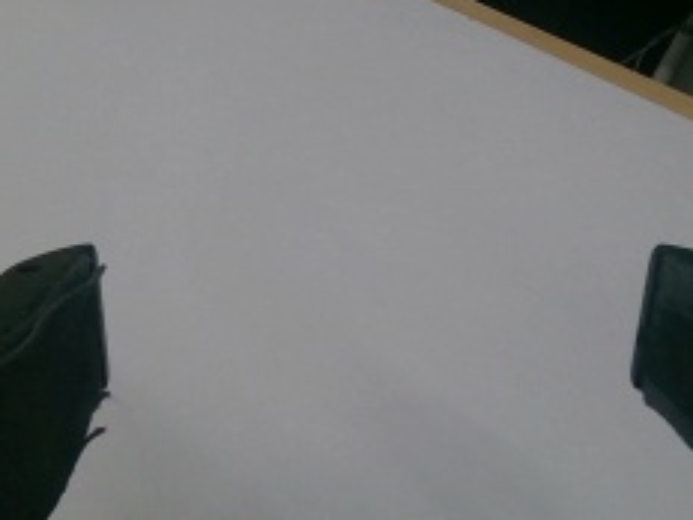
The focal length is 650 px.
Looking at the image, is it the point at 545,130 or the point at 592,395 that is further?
the point at 545,130

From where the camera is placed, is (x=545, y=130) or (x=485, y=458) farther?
(x=545, y=130)

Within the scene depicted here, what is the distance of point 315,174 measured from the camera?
0.260 meters

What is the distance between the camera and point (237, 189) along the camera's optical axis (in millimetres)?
242

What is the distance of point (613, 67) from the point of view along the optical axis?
1.570 ft

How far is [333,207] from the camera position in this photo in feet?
0.812

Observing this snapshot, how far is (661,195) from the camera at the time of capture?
0.307m

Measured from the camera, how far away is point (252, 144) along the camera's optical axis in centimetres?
26.7

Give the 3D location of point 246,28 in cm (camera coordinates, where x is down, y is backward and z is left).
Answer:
(-12.8, -35.2, 5.5)

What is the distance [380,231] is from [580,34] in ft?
5.265

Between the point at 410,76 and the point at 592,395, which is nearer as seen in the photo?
the point at 592,395

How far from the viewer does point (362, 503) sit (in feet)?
0.529

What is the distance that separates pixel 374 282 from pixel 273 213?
46 mm

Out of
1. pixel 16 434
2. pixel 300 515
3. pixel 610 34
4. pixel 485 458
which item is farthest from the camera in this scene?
pixel 610 34

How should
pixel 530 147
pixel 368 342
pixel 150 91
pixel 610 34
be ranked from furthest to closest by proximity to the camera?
pixel 610 34
pixel 530 147
pixel 150 91
pixel 368 342

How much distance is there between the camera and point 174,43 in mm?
320

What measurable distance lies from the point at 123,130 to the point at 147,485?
15.4 centimetres

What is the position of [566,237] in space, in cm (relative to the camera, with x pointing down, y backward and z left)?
(-0.9, -26.5, -8.8)

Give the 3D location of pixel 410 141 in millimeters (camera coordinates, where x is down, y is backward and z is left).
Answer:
(-54, -295, -29)

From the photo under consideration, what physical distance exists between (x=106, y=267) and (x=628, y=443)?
0.535 ft

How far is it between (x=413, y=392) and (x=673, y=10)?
1.628m

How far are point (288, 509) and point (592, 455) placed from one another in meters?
0.089

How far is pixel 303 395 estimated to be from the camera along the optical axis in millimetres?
181
